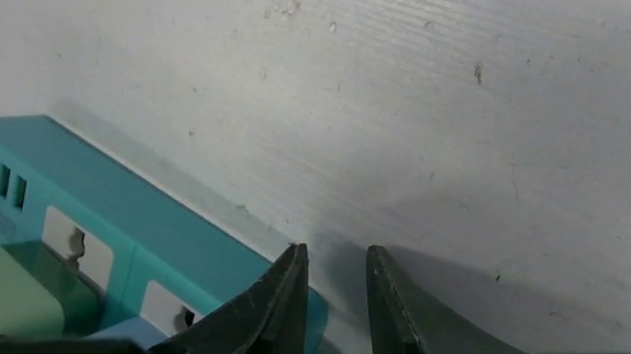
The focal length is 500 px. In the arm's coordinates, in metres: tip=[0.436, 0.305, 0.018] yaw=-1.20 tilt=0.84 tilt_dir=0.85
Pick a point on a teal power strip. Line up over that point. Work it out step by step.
Teal power strip: at (15, 171)
Going straight down, the gripper lands at: (339, 256)
Gap right in the picture ≈ -0.108 m
Gap up in the picture ≈ 0.024 m
Picture right, in the arm's axes = (cos(yaw), sin(yaw)) = (cos(-1.20), sin(-1.20)) = (0.362, -0.932)
Picture up, in the arm's axes = (-sin(yaw), cos(yaw)) = (0.932, 0.362)
Move = gap right * picture right + gap up * picture up = -0.108 * (0.362, -0.932) + 0.024 * (0.932, 0.362) = (-0.017, 0.109) m
Goal = tip + move = (0.436, 0.305) + (-0.017, 0.109) = (0.419, 0.414) m
Length of the move = sqrt((-0.017)^2 + 0.109^2) = 0.110 m
Lined up already (within 0.02 m)? 0.110 >= 0.02, so no
